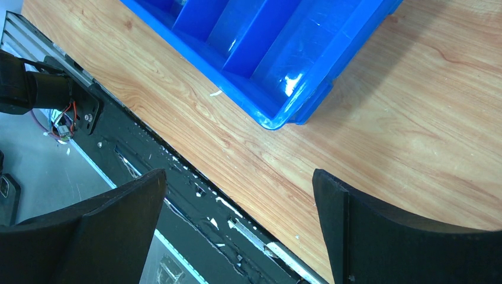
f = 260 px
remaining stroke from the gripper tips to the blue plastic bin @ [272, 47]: 18.7 cm
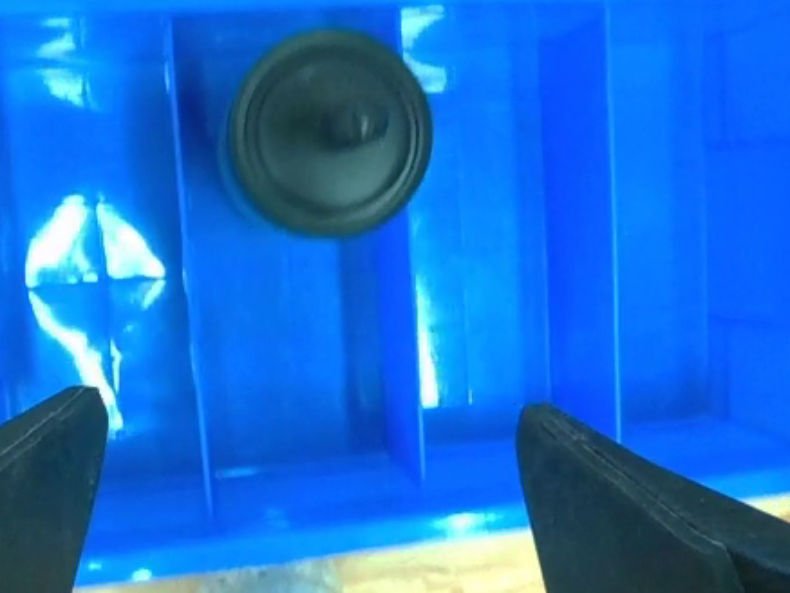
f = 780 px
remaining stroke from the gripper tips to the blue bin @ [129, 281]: 14.4 cm
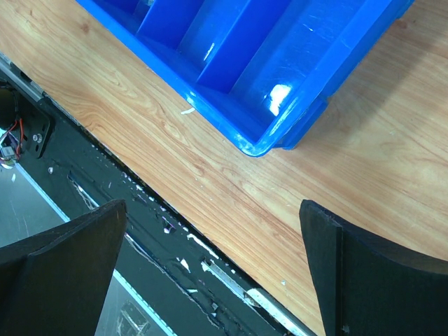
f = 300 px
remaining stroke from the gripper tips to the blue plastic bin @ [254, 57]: 18.5 cm
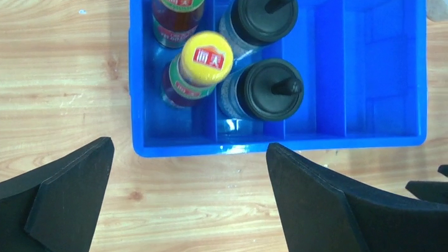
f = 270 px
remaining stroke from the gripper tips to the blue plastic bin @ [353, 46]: 25.1 cm
